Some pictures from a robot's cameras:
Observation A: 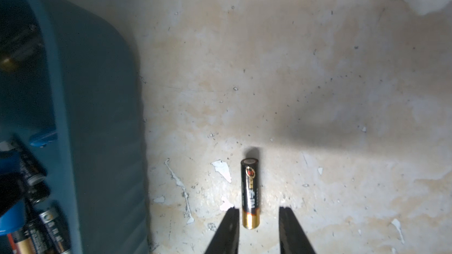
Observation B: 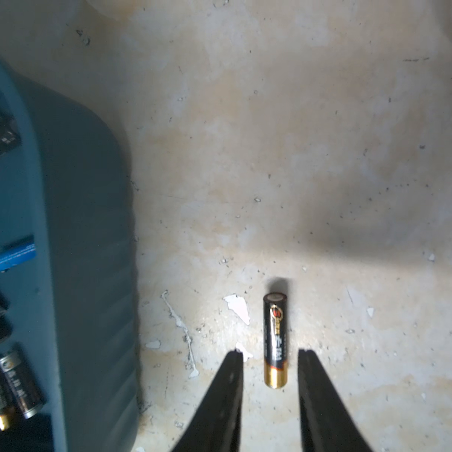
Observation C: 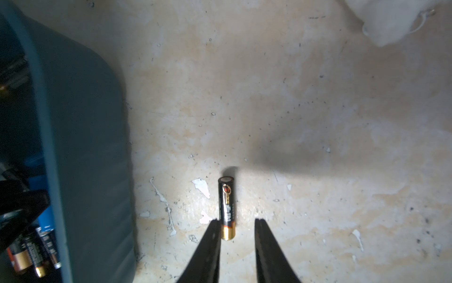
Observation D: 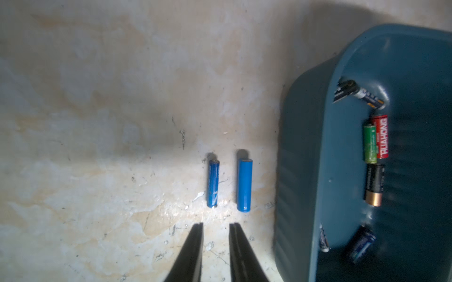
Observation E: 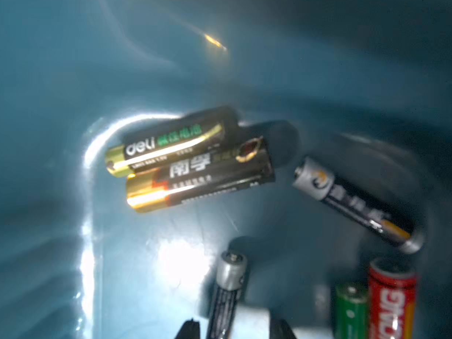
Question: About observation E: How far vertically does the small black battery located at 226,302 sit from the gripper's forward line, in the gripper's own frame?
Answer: 11 mm up.

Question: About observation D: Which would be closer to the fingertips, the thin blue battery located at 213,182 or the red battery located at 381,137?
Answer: The thin blue battery.

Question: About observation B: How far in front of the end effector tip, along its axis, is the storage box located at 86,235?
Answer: 32 mm.

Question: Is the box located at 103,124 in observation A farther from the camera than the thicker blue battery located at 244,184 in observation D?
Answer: No.

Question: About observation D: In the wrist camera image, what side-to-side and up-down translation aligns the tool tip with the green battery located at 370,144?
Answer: 169 mm right, then 5 mm up.

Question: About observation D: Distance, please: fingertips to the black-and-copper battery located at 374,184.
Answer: 202 mm.

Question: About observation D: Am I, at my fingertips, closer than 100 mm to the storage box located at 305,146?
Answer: Yes.

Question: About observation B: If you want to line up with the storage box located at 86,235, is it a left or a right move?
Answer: Left.

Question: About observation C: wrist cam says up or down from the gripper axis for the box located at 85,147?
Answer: Up.

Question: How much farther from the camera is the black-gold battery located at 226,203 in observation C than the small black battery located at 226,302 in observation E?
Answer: 35 mm.

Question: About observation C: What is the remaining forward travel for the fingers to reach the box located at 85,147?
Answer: 19 mm.

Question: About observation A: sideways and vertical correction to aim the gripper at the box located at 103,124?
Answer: 88 mm left, then 37 mm up.

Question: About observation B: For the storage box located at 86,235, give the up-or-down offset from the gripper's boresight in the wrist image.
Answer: 34 mm up.

